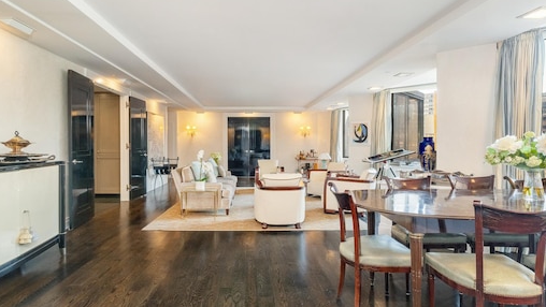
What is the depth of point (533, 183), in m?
2.35
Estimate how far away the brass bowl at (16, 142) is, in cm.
323.8
